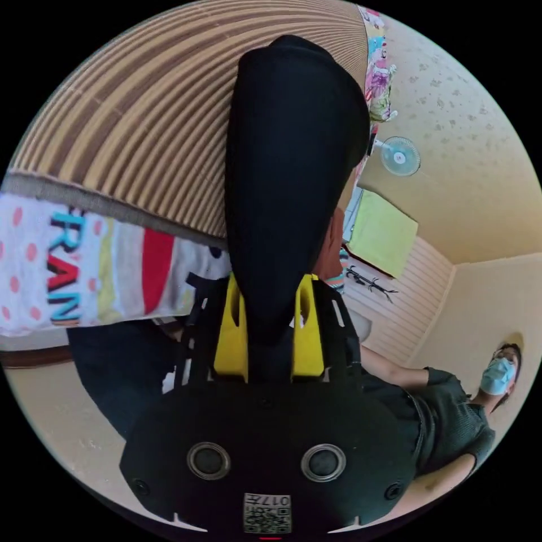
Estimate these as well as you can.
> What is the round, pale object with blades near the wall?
An electric fan
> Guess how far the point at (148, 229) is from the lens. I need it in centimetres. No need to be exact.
6
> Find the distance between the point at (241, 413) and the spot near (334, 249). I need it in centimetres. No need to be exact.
71
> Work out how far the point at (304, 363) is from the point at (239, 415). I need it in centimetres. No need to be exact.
4
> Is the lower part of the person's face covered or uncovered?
It is covered by a light blue mask.
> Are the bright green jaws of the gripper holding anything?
The jaws are yellow, not green; they hold black fabric
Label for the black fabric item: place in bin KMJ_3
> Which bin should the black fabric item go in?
The black fabric item should go in bin KMJ_3.
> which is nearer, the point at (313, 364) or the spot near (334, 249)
point at (313, 364)
